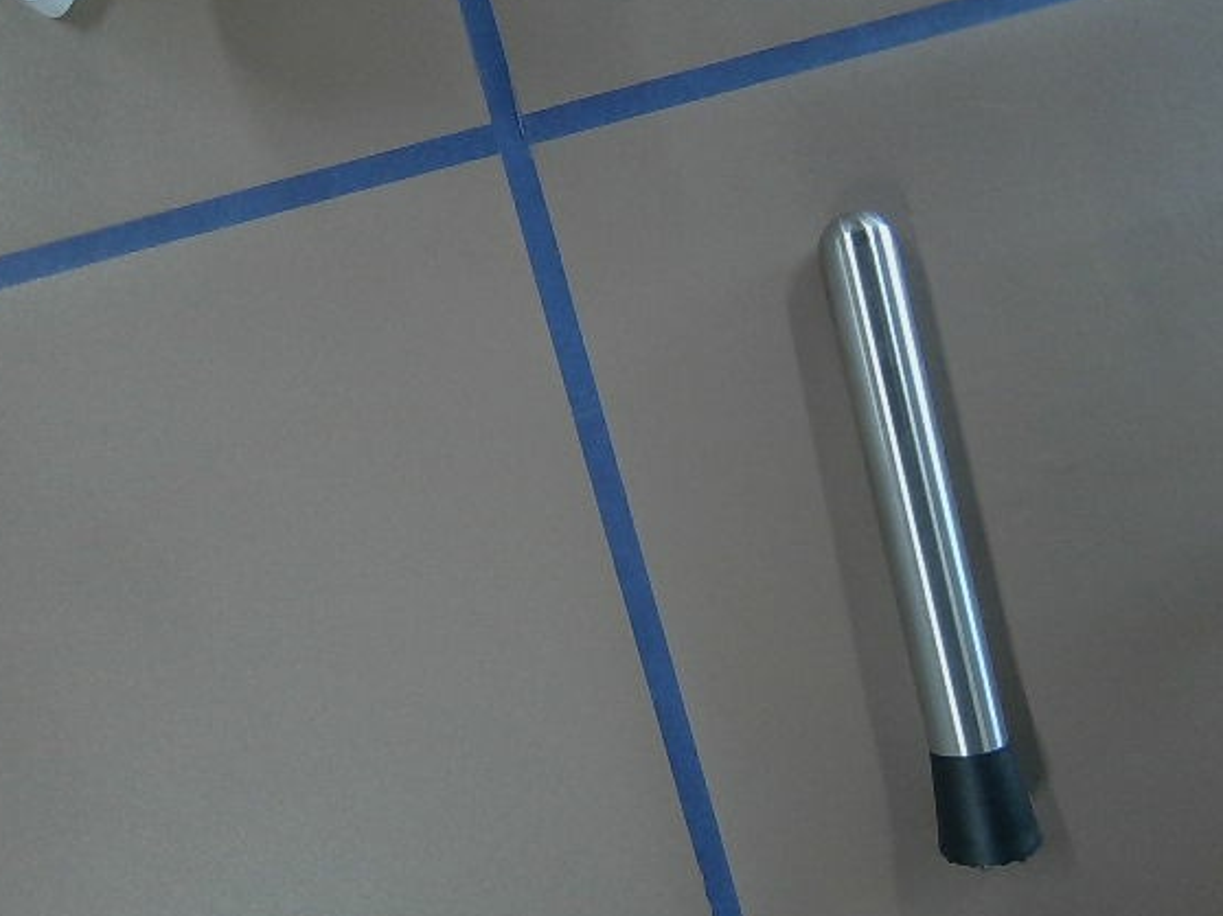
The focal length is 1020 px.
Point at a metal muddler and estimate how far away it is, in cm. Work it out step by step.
Location: (987, 820)
Endpoints: (840, 220), (995, 864)
Apparent span = √((995 − 840)² + (864 − 220)²) = 662 px
Actual span ≈ 21.1 cm
Depth = focal length × actual span ÷ apparent span = 1020 × 21.1 ÷ 662 = 32.5 cm
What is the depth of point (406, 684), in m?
0.337
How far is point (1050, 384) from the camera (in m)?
0.338
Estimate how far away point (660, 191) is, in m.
0.331
